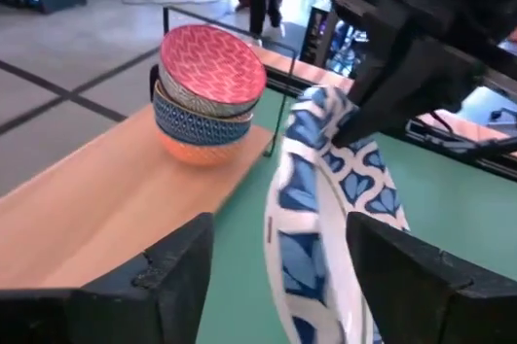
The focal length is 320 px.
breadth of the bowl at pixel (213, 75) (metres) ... 0.120
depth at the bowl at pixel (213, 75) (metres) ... 0.367
